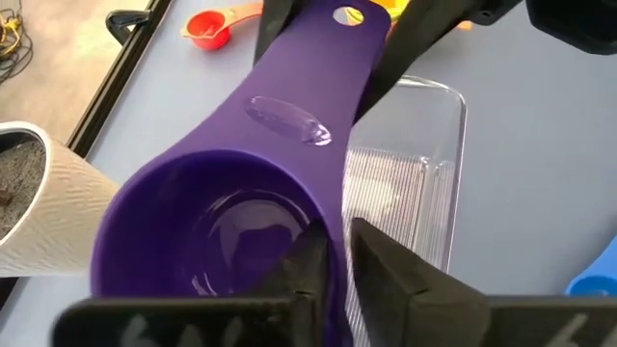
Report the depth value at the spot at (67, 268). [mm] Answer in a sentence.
The depth of the spot at (67, 268) is 281mm.
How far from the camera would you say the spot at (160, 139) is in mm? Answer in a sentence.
Relative to the camera, the spot at (160, 139) sits at a depth of 406mm.
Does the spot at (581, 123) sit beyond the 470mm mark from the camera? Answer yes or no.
No.
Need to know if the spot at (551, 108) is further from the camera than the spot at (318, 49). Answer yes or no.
Yes.
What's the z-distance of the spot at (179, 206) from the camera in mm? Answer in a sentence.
In this image, the depth of the spot at (179, 206) is roughly 118mm.
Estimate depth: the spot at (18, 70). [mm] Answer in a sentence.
The camera sees the spot at (18, 70) at a depth of 2091mm.
